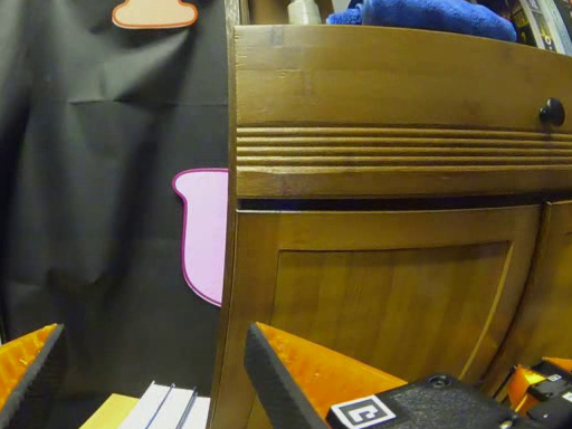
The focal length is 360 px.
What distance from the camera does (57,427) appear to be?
530 millimetres

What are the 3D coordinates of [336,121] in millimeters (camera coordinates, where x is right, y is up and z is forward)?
(38, 71, 244)

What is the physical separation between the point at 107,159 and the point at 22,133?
0.517 feet

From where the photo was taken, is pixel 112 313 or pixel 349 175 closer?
pixel 349 175

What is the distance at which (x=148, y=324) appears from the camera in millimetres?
648

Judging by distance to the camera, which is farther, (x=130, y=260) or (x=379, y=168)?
(x=130, y=260)

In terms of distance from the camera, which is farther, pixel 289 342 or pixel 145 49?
pixel 145 49

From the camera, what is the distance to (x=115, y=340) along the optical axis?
2.118 feet

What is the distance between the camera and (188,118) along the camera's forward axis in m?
0.583

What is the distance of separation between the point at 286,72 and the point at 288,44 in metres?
0.026

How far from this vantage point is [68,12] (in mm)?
494

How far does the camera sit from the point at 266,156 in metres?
0.243

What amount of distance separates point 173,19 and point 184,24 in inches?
1.00

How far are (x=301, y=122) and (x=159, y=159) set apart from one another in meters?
0.421

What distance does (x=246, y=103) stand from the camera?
0.240 metres

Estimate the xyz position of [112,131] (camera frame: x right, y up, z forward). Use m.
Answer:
(-0.293, 0.161, 0.541)

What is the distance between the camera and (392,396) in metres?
0.090

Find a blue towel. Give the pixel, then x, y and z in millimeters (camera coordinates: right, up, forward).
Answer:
(409, 10), at (129, 190, 260)

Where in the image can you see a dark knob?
(552, 113)
